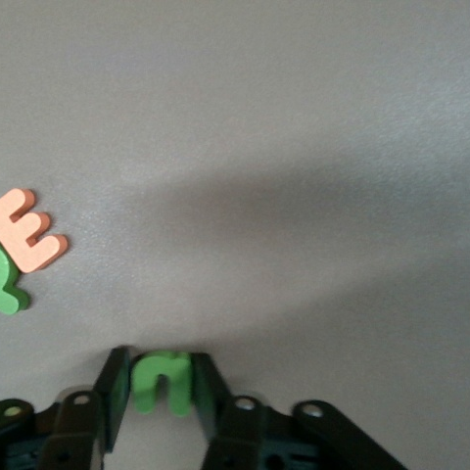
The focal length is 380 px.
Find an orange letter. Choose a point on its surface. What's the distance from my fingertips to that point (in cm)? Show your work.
Where the fingertips would meet: pixel (162, 382), depth ≈ 16.4 cm
Orange letter: pixel (17, 229), depth ≈ 15.2 cm
Forward = object depth − fingertip depth = 15.2 − 16.4 = -1.2 cm
Right of the fingertips ≈ -5.8 cm
Down from the fingertips ≈ -6.6 cm
Total distance = √(forward² + right² + down²) = √((-1.2)² + (-5.8)² + (-6.6)²) = 8.9 cm
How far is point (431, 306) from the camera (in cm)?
14.6
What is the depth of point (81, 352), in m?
0.160
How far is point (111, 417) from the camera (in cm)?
12.6
